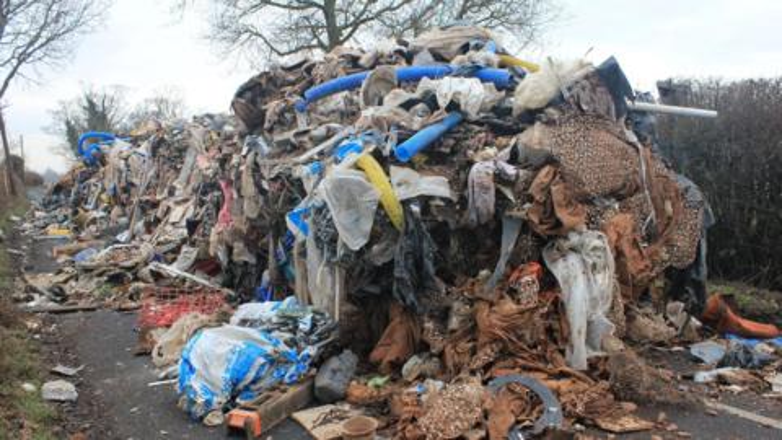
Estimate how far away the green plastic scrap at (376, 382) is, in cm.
462.7
